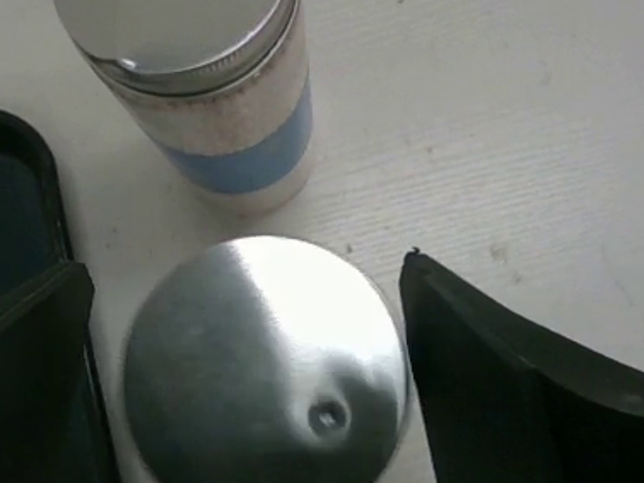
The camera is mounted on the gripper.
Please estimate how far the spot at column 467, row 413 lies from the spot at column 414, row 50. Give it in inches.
Between the spot at column 467, row 413 and the spot at column 414, row 50, the distance is 8.8 in.

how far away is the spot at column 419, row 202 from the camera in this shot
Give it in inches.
The spot at column 419, row 202 lies at roughly 11.3 in from the camera.

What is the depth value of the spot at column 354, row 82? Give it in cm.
Along the camera's viewing axis, the spot at column 354, row 82 is 29.6 cm out.

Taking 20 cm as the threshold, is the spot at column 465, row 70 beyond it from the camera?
yep

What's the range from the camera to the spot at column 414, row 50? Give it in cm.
The camera sees the spot at column 414, row 50 at a depth of 29.9 cm.

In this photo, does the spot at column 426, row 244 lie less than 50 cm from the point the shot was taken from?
yep

